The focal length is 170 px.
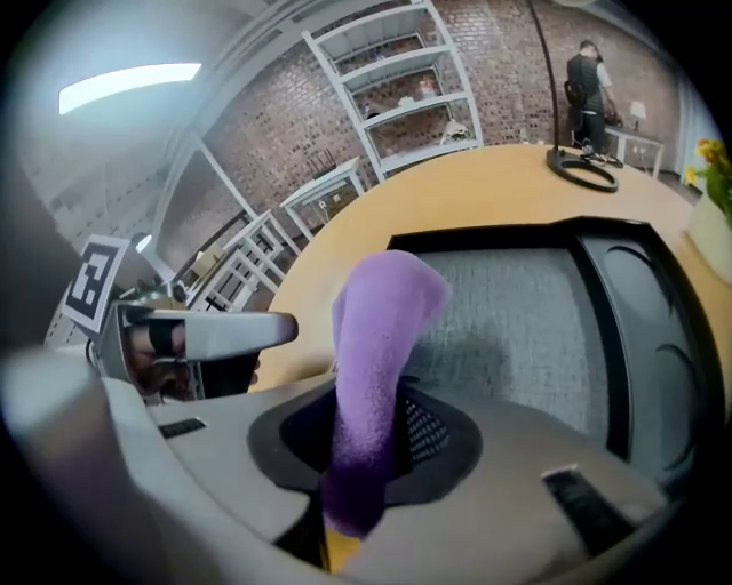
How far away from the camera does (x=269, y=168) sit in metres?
1.90

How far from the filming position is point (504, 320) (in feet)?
0.35

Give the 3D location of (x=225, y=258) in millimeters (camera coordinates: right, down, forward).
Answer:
(-1057, -226, 1063)

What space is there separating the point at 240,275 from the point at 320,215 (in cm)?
137.7

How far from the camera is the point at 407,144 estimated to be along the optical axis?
1.57 m

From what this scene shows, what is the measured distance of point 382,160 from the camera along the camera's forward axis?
162.0 centimetres

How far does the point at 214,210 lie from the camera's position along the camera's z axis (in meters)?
2.33

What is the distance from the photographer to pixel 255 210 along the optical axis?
7.893 ft

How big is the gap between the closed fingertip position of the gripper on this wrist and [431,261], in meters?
0.13

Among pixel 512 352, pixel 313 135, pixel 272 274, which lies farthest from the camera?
pixel 272 274

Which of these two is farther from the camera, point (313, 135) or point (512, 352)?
point (313, 135)

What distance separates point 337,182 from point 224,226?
1.95m

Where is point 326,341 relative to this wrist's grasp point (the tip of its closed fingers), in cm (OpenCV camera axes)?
(-3.5, 0.0, 6.3)

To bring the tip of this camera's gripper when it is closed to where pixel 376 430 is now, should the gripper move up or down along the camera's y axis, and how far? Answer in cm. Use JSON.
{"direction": "down", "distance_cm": 2.2}

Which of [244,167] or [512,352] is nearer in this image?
[512,352]

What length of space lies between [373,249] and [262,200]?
292.9cm

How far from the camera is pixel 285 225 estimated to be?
259.8 centimetres

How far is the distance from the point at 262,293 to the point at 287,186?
1.53m

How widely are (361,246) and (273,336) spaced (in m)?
0.20

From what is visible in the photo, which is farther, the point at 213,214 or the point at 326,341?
the point at 213,214

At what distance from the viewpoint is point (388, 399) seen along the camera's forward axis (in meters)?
0.08

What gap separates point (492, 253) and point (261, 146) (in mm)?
2830

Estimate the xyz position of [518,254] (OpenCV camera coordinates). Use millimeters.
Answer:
(146, -34, 133)

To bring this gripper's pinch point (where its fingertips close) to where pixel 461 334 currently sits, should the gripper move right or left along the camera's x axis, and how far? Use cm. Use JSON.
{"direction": "right", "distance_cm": 7.8}

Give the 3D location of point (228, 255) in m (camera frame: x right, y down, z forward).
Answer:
(-1.061, -0.257, 1.090)

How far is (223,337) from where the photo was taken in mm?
81

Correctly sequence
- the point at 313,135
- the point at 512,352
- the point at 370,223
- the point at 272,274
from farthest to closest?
the point at 272,274 > the point at 313,135 > the point at 370,223 > the point at 512,352
